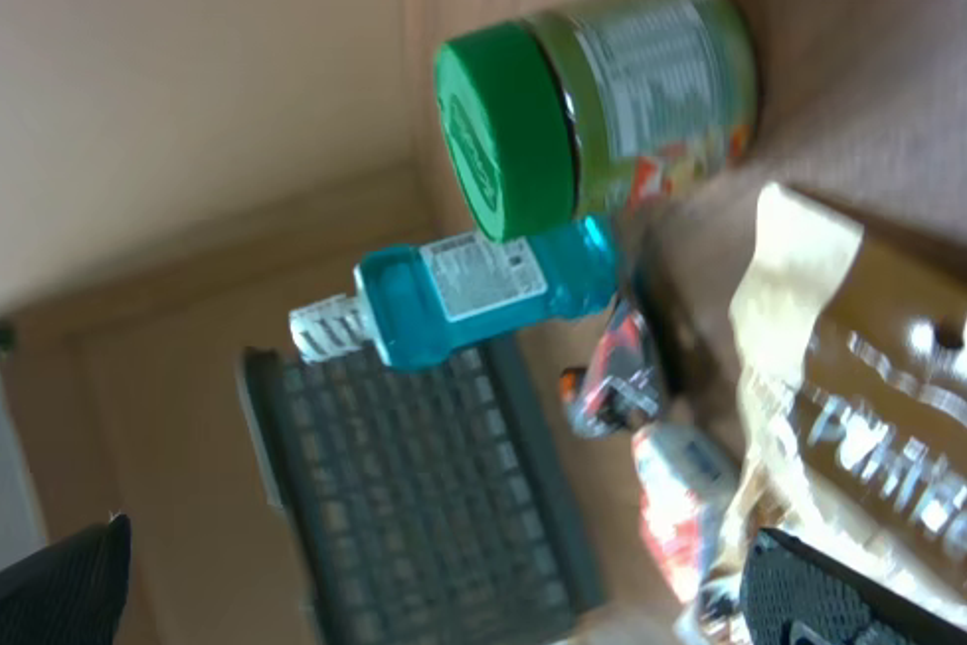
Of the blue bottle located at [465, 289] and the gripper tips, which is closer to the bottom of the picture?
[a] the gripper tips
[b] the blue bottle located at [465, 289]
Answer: a
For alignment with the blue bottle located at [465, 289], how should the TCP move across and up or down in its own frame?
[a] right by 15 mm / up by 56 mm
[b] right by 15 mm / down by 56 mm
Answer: b
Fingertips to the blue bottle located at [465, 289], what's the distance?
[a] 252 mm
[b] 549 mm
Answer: a
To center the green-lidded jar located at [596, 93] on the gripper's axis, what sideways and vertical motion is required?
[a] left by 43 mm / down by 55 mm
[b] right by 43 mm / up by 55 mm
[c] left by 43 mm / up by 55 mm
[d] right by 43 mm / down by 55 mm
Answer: b
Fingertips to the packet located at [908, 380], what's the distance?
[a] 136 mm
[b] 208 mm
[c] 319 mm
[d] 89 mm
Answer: a
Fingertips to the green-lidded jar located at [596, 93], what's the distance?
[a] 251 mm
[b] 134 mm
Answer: b
